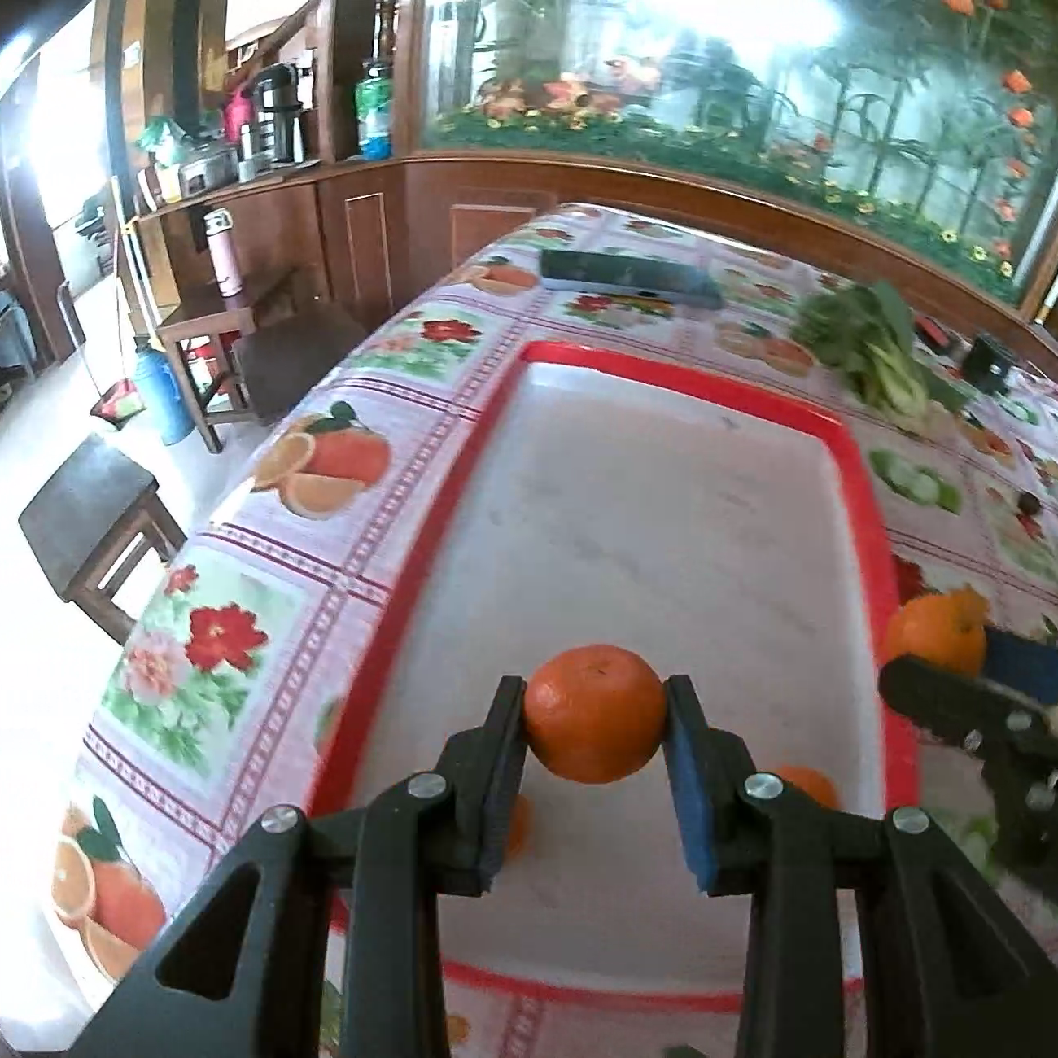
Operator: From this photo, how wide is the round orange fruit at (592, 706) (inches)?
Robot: About 1.2 in, judging by the image.
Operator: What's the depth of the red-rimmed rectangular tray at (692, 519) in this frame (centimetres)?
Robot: 24.4 cm or so.
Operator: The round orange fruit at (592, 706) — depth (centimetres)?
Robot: The camera is 10.3 cm from the round orange fruit at (592, 706).
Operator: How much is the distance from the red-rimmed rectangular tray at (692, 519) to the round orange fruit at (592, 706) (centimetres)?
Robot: About 15.7 cm apart.
